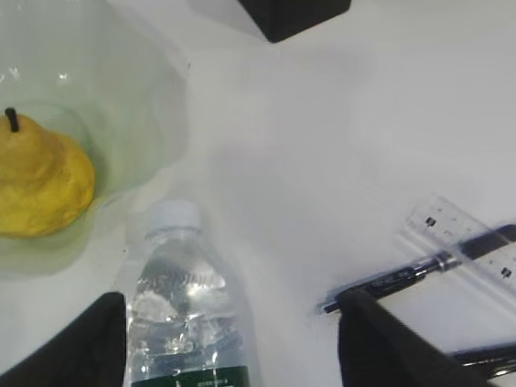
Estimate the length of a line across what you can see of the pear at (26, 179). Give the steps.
Actual size ≈ 6.5 cm
Endpoints: (0, 235), (50, 131)
Apparent size = sqrt((50 - 0)^2 + (235 - 131)^2) = 115 px
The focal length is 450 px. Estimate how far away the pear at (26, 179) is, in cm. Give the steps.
Depth = focal length * actual size / apparent size = 450 * 6.5 / 115 = 25.4 cm
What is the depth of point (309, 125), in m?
0.321
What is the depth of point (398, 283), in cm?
26.7
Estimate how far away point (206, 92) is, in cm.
33.4
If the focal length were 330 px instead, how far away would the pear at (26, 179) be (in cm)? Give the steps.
Depth = focal length * actual size / apparent size = 330 * 6.5 / 115 = 18.7 cm
